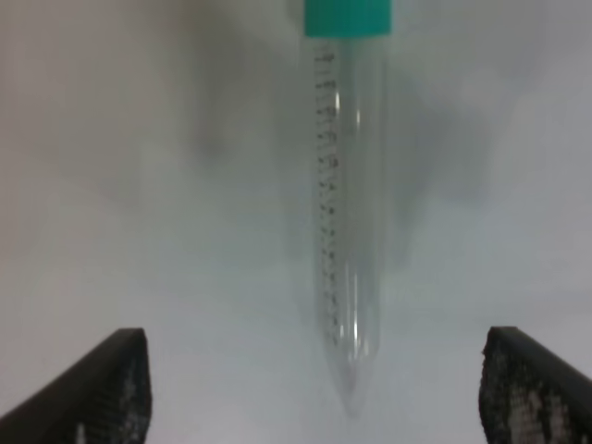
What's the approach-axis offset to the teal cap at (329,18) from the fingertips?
2.2 inches.

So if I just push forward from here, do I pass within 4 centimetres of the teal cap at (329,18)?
No.

